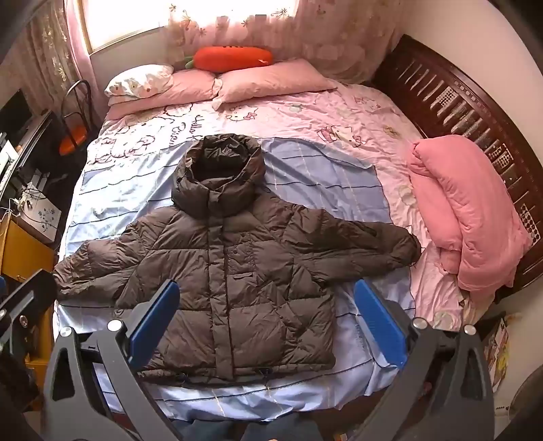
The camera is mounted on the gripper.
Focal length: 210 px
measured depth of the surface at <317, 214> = 24.2in
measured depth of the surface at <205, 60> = 38.1in
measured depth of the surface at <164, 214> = 24.1in
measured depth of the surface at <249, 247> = 23.6in
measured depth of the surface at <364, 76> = 50.5in
